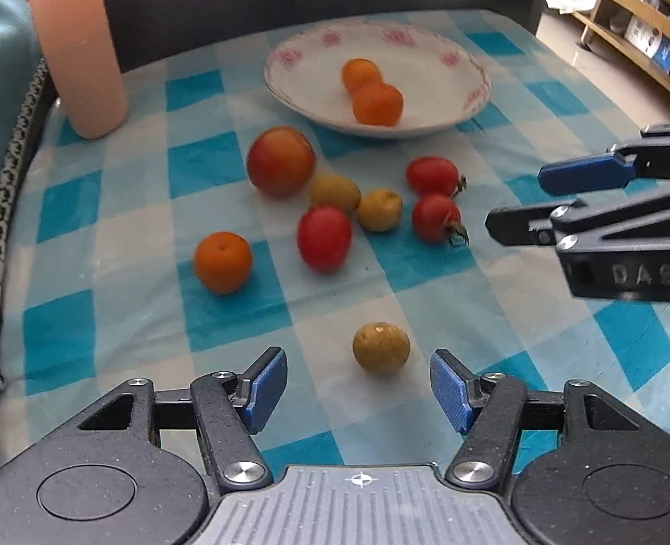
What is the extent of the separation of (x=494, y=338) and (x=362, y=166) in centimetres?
14.2

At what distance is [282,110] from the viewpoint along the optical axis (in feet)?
0.954

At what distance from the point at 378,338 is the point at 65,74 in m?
0.294

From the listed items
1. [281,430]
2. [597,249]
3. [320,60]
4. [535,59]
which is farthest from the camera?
[535,59]

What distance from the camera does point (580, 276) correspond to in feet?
0.339

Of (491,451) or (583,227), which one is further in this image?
(583,227)

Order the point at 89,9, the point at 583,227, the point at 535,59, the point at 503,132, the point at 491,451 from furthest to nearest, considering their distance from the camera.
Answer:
the point at 535,59
the point at 503,132
the point at 89,9
the point at 583,227
the point at 491,451

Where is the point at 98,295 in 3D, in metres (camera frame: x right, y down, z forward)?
(-0.140, 0.014, 0.200)

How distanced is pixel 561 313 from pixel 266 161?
0.636ft

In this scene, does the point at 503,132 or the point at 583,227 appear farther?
the point at 503,132

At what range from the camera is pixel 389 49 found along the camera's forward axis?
32.3 cm

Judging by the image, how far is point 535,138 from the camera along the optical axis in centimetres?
27.8

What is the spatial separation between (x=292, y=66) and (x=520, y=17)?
0.381 m

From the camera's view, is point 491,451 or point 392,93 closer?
point 491,451

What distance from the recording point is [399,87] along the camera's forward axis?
298 millimetres

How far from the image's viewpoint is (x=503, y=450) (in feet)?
0.211

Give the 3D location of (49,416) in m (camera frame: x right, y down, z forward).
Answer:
(-0.156, 0.077, 0.158)

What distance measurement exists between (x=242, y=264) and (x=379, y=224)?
0.080 meters

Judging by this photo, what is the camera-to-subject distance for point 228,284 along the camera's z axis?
194mm

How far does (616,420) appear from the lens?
0.069m

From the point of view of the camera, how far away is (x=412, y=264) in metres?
0.216

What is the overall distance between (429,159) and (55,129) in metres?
0.340

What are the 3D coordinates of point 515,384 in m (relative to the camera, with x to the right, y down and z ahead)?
(0.047, 0.030, 0.092)
